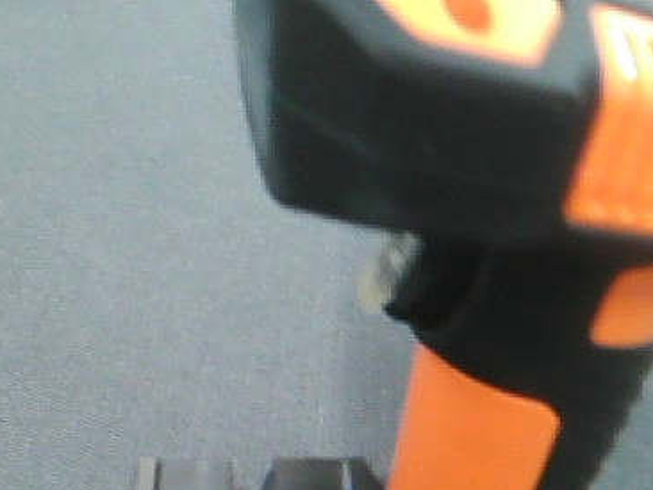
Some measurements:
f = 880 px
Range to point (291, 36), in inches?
4.5
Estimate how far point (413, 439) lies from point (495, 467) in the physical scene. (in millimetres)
20
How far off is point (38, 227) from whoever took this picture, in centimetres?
34.8
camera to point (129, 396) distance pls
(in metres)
0.285
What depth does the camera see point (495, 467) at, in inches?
7.2
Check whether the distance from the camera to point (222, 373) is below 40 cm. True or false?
true
